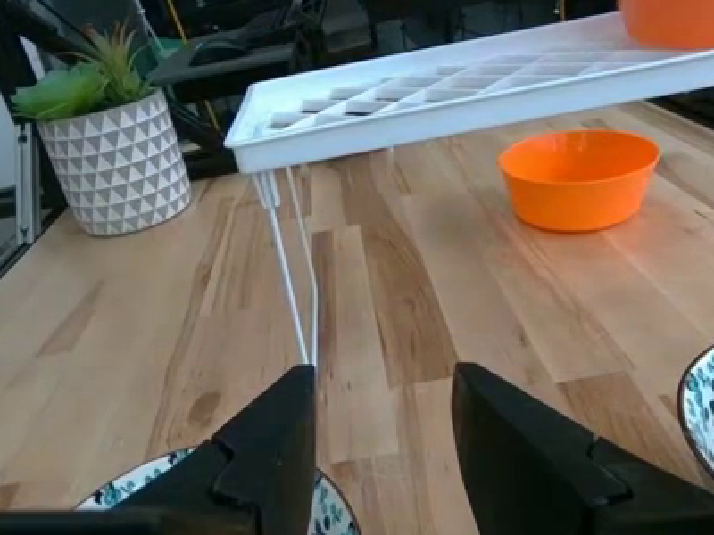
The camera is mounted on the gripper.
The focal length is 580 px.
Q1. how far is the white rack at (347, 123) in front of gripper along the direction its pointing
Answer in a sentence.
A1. Depth-wise, along the approach, the white rack at (347, 123) lies in front of the fingers by 6.5 inches.

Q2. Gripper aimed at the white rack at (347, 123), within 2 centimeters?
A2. no

